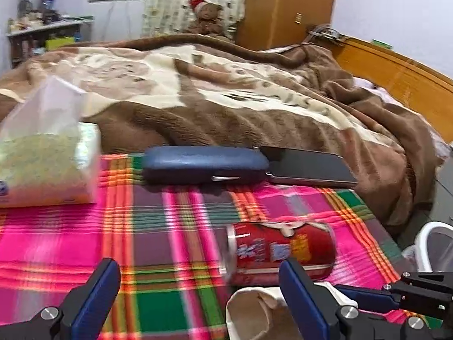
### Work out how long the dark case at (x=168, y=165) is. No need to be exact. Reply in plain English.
The longest visible dimension of the dark case at (x=168, y=165) is 146 mm.

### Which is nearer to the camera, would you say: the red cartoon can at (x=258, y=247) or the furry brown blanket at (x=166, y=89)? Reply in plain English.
Depth-wise, of the red cartoon can at (x=258, y=247) and the furry brown blanket at (x=166, y=89), the nearer is the red cartoon can.

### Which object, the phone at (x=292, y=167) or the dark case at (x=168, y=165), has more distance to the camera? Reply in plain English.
Between the phone at (x=292, y=167) and the dark case at (x=168, y=165), the object deeper in the scene is the phone.

